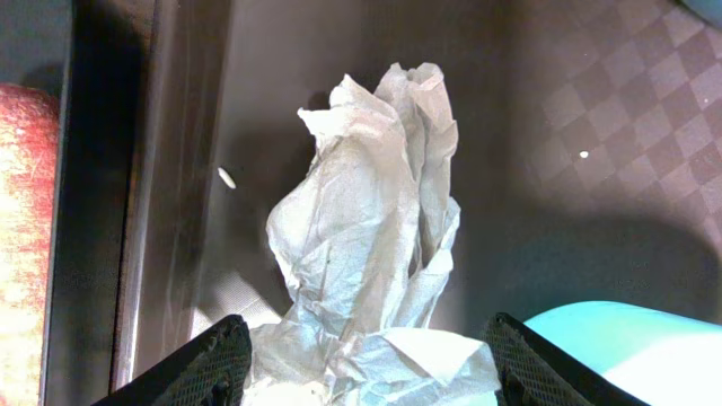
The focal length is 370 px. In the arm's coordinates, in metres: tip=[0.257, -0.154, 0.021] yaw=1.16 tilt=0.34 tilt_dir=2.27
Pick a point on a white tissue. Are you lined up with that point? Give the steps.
White tissue: at (364, 223)
Where the gripper would land: (360, 333)
Error right in the image ≈ 0.002 m
Error up in the image ≈ 0.028 m
Image right, in the arm's axes = (cos(yaw), sin(yaw)) = (cos(1.16), sin(1.16)) = (0.399, 0.917)
Image up, in the arm's axes = (-sin(yaw), cos(yaw)) = (-0.917, 0.399)
Move = error right · image right + error up · image up = 0.002 · (0.399, 0.917) + 0.028 · (-0.917, 0.399) = (-0.025, 0.013) m
New position = tip + move = (0.257, -0.154) + (-0.025, 0.013) = (0.232, -0.141) m
Distance to move = √((-0.025)² + 0.013²) = 0.028 m
Lined up (within 0.02 m)? 0.028 ≥ 0.02, so no
